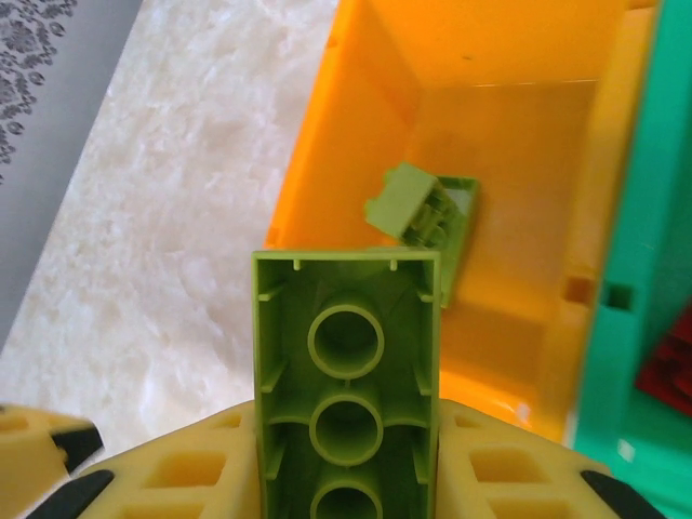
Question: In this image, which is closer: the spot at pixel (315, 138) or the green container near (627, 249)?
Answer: In the comparison between the spot at pixel (315, 138) and the green container near (627, 249), the closer to the camera is the green container near (627, 249).

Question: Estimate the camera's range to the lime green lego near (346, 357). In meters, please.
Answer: From the lens, the lime green lego near (346, 357) is about 0.081m away.

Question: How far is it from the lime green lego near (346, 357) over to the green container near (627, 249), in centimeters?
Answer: A straight line from the lime green lego near (346, 357) to the green container near (627, 249) would be 8.1cm long.

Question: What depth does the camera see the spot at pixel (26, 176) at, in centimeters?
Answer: The distance between the lens and the spot at pixel (26, 176) is 47.7cm.

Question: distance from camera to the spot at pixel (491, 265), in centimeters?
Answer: The spot at pixel (491, 265) appears at a camera distance of 20.3cm.

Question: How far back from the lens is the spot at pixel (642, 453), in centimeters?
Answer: The spot at pixel (642, 453) has a depth from the camera of 12.2cm.

